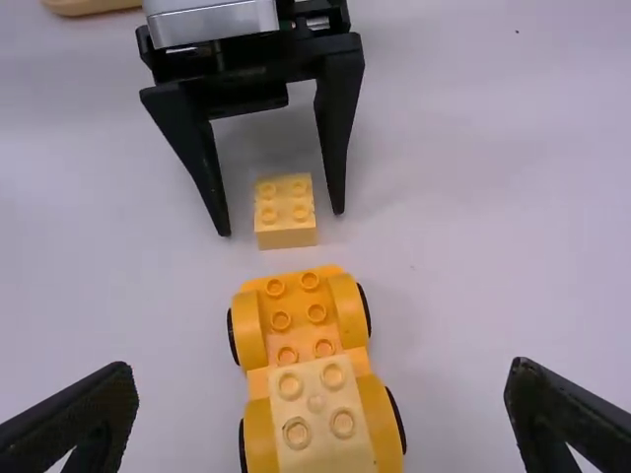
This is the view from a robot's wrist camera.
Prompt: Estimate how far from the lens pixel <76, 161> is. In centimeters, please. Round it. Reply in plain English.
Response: The estimated depth of pixel <76, 161> from the camera is 25 cm.

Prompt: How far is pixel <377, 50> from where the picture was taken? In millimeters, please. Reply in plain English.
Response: Measured from the camera, pixel <377, 50> is 307 mm away.

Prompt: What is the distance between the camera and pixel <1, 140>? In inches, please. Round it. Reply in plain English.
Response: The depth of pixel <1, 140> is 10 in.

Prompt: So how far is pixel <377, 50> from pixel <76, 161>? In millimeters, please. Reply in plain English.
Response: Pixel <377, 50> and pixel <76, 161> sit about 235 mm from each other.

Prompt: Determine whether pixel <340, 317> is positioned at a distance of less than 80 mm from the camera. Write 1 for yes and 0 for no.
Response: 0

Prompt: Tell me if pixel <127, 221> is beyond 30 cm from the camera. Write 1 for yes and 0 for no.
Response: 0

